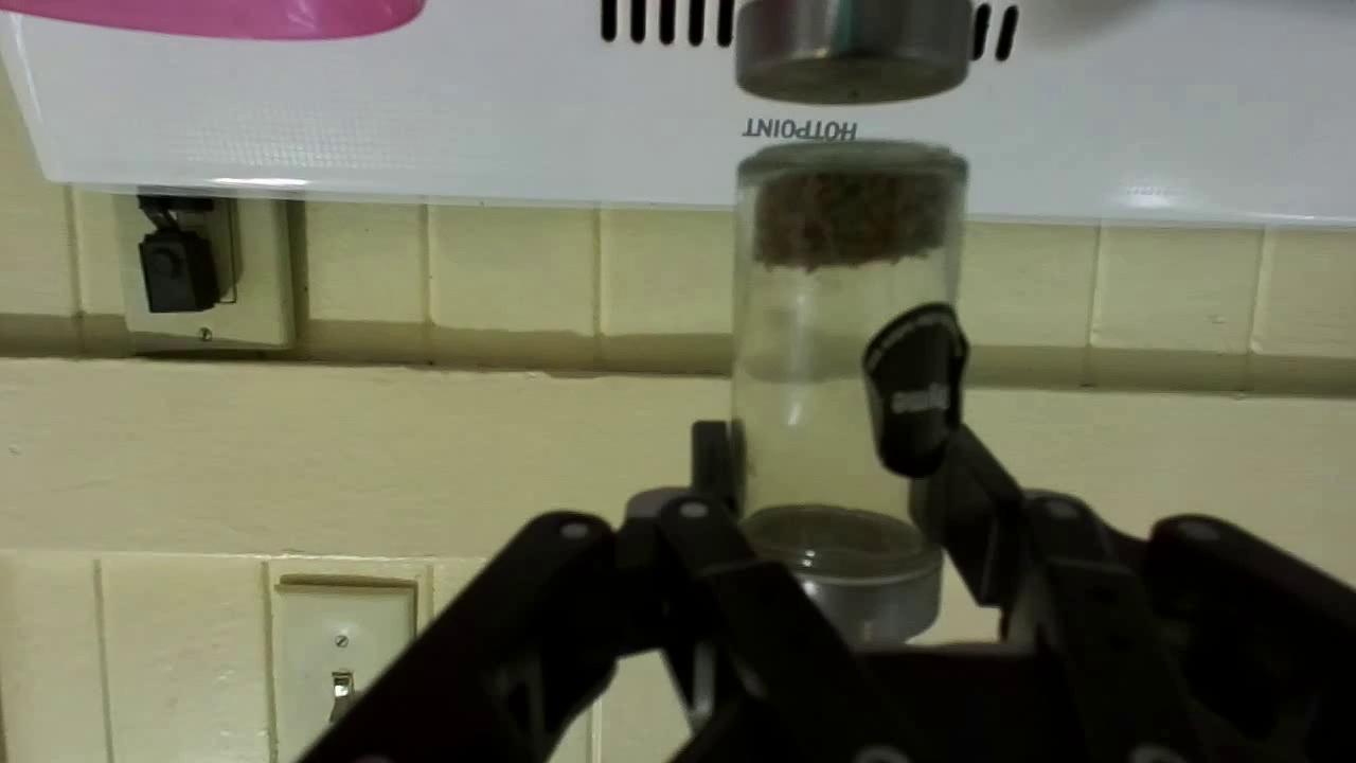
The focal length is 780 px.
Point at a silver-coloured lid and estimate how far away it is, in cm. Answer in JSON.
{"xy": [826, 51], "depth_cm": 13.5}
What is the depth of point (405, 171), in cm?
31.7
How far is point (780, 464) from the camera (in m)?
0.15
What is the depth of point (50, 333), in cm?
37.8
